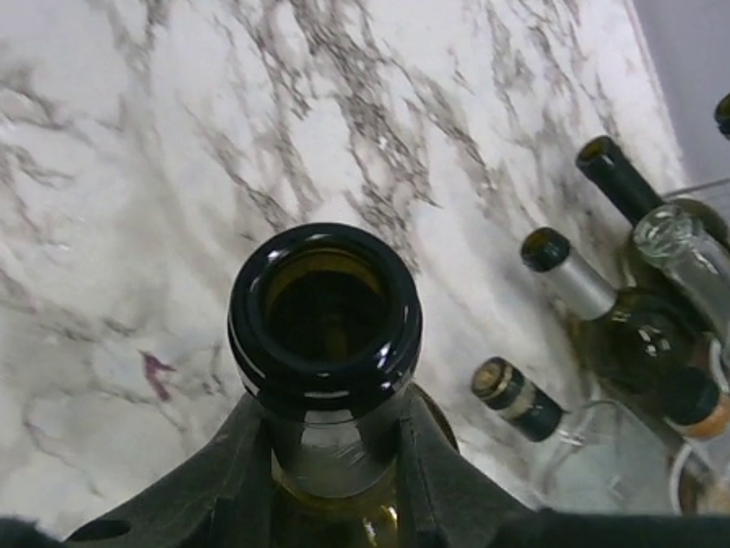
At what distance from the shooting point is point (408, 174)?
41.7 centimetres

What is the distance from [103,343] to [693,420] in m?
0.282

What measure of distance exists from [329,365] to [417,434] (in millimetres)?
21

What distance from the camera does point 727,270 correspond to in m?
0.346

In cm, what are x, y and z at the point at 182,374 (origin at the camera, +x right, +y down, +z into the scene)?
(-9.3, 5.2, 32.4)

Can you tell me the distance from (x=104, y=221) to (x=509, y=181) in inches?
10.98

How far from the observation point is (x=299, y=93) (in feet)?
1.251

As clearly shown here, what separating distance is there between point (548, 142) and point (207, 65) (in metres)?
0.264

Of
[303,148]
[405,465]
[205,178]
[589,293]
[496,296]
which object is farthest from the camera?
[496,296]

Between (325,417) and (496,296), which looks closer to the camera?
(325,417)

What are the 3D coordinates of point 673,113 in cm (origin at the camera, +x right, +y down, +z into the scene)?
(28.1, -14.6, 58.7)

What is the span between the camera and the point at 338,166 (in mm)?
390

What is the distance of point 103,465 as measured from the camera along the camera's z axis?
29.9 centimetres

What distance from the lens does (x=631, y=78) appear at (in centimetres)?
55.9

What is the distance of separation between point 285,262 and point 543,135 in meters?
0.418

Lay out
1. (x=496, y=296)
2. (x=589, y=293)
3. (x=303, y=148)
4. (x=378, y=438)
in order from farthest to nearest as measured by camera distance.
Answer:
1. (x=496, y=296)
2. (x=589, y=293)
3. (x=303, y=148)
4. (x=378, y=438)

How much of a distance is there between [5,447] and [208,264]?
5.07 inches

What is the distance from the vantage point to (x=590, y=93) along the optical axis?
526 millimetres

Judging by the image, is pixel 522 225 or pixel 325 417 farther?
pixel 522 225

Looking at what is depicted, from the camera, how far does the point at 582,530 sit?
0.106 feet

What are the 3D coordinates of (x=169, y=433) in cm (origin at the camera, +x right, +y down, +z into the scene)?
(-9.9, 8.0, 31.7)

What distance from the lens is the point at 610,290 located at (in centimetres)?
42.1
